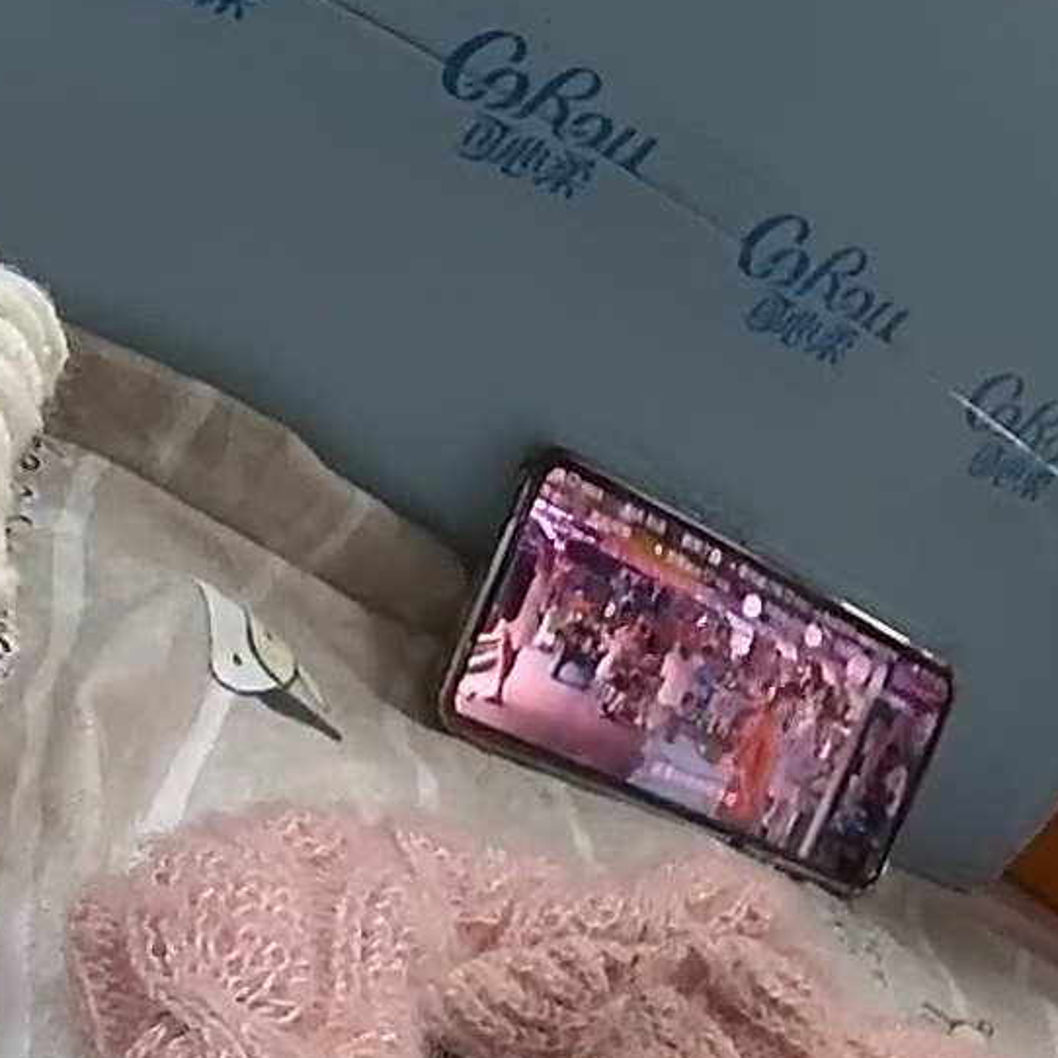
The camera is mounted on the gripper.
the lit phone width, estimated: 7.3 cm.
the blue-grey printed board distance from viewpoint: 30.5 cm.
